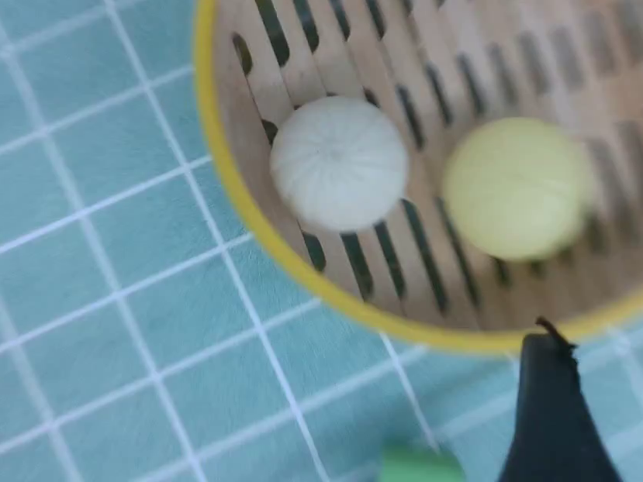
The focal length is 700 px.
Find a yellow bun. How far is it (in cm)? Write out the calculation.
Position in the image: (517, 177)
Edge pixels: (443, 189), (592, 189)
Apparent size = 592 - 443 = 149 px
Physical size ≈ 5.9 cm
Depth = focal length × physical size / apparent size = 700 × 5.9 / 149 = 27.7 cm
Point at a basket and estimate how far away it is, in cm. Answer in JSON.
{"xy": [600, 27], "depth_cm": 31.1}
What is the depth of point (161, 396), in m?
0.311
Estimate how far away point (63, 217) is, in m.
0.313
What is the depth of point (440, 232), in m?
0.301
